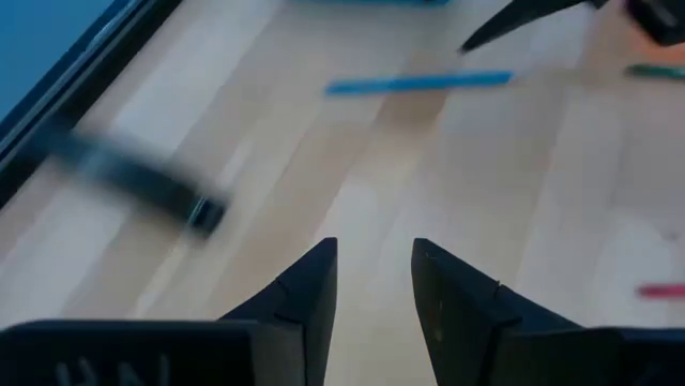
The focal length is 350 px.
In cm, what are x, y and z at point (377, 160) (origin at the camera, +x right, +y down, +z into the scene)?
(2.5, -2.9, 27.9)

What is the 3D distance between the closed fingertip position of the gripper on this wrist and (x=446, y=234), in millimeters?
157

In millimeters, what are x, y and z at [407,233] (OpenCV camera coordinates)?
(45, 27, 255)

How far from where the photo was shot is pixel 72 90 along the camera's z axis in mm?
306

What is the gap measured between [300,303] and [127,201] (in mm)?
268

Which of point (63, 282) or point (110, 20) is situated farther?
point (110, 20)

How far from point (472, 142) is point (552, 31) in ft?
0.48

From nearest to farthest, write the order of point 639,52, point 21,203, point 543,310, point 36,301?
point 543,310
point 36,301
point 21,203
point 639,52

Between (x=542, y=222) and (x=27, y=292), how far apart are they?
0.38 meters

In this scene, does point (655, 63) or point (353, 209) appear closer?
point (353, 209)

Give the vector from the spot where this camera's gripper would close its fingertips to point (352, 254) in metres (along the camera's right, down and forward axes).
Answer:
(-0.005, 0.023, 0.142)

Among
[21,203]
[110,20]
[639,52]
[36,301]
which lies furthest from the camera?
[110,20]

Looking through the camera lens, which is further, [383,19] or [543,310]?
[383,19]

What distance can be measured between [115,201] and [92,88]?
11.9 cm

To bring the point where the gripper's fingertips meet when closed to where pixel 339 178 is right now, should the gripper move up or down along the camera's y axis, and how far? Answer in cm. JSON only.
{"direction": "up", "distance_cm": 3.3}

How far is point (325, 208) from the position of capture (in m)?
0.27

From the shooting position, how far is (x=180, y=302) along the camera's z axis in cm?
24.4

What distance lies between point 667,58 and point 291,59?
333 mm

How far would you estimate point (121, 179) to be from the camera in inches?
9.24

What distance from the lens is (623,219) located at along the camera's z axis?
25.0 cm

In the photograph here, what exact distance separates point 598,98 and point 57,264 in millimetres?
453

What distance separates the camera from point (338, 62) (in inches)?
12.56

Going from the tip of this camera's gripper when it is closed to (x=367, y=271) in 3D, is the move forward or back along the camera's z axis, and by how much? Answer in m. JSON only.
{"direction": "forward", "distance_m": 0.136}

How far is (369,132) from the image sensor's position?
0.29 meters

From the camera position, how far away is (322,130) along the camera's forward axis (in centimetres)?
29.2

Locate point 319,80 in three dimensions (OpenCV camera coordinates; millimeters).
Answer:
(-24, -104, 312)

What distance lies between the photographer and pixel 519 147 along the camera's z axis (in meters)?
0.28
